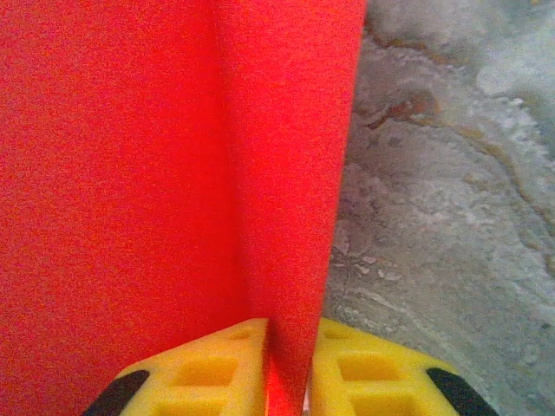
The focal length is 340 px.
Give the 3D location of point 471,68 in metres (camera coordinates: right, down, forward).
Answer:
(0.036, -0.027, 0.064)

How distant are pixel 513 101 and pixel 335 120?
3.3 cm

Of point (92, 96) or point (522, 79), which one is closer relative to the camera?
point (522, 79)

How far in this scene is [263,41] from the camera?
75 millimetres

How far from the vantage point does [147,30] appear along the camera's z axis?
0.299 feet

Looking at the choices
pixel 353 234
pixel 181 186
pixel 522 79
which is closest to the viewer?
pixel 522 79

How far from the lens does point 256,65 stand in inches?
3.12

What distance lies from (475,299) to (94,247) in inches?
4.25

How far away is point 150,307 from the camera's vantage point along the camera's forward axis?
0.113 meters

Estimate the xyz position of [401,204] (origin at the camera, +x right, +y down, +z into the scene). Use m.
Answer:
(0.026, -0.001, 0.075)

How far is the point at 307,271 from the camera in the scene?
77 millimetres

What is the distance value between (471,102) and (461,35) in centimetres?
1.3

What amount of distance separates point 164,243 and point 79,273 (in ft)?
0.102

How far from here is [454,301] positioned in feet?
0.237

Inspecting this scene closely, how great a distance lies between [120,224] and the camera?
10.7 cm

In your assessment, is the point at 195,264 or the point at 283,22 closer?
the point at 283,22

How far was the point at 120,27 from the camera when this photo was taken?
9.1cm
